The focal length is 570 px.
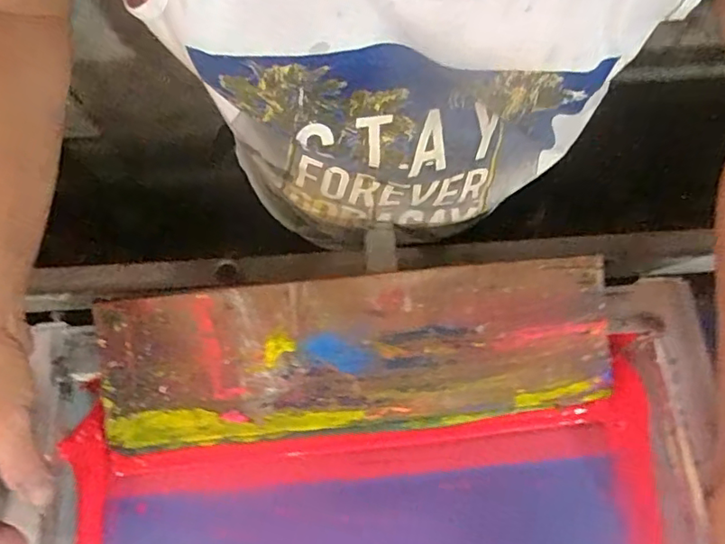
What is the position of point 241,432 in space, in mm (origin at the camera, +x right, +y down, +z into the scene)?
(-90, 120, 423)

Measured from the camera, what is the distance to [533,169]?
451 millimetres

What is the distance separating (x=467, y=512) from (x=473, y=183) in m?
0.25

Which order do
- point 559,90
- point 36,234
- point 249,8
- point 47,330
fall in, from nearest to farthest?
point 249,8 < point 559,90 < point 36,234 < point 47,330

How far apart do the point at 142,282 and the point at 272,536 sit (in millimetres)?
244

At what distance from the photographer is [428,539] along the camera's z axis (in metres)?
0.42

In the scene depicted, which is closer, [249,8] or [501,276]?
[249,8]

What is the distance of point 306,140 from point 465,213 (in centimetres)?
15.8

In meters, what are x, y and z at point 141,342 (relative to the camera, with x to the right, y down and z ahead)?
(-0.162, 0.052, 0.418)

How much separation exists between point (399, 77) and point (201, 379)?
0.26 metres

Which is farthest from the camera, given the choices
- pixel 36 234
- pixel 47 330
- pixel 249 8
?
pixel 47 330

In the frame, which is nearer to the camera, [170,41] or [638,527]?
[170,41]

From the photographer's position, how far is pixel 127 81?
98.2 centimetres

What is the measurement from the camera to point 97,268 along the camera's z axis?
19.58 inches

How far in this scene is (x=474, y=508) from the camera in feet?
1.41

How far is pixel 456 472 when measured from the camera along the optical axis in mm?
437

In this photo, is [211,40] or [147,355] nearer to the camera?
[211,40]

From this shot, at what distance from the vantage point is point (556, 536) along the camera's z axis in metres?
0.42

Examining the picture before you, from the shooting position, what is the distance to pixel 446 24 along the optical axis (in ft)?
0.95

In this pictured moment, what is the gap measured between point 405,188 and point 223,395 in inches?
8.09

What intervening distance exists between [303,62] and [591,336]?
0.29 meters

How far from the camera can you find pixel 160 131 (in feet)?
3.43

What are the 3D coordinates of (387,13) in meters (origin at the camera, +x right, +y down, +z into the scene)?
(0.012, -0.130, 0.286)
